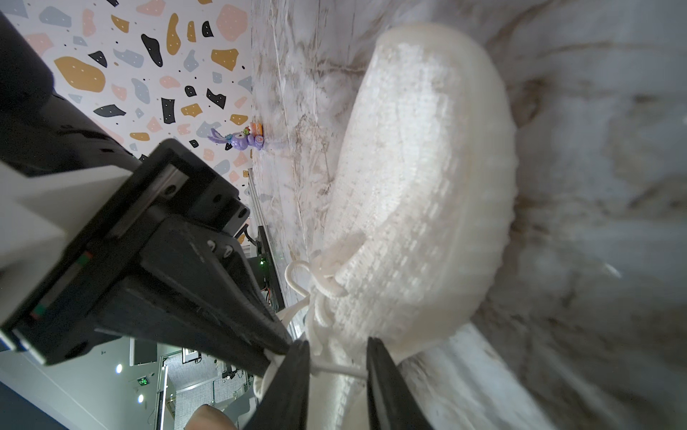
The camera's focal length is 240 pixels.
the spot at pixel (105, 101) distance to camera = 48.9 cm
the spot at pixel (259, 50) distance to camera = 40.3 cm
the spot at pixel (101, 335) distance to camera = 9.8 cm
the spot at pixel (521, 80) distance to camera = 7.2 cm
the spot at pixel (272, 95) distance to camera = 35.4 cm
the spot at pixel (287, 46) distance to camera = 26.9 cm
